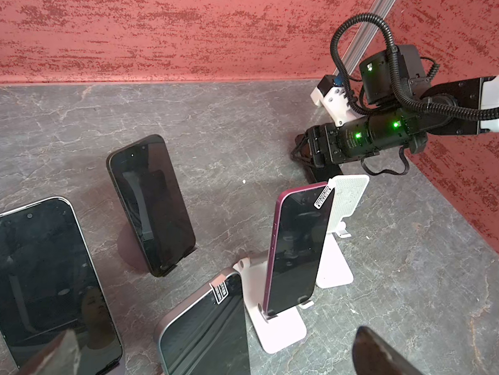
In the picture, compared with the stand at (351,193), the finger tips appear lower.
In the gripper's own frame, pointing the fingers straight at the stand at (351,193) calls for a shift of 19.3 cm right and 9.4 cm down.
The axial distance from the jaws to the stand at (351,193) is 27.8 cm.
